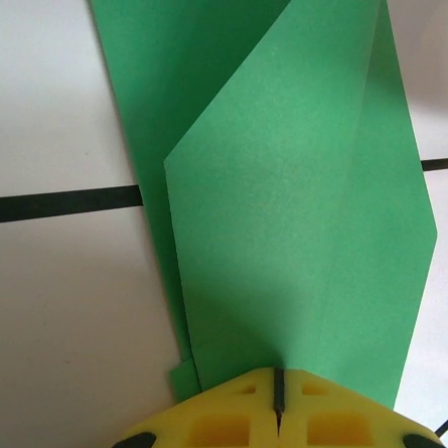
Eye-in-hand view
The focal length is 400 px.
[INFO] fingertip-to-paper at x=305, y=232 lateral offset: right: 7 millimeters
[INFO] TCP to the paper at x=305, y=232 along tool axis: 22 millimeters
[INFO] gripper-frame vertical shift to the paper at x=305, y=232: up: 31 millimeters
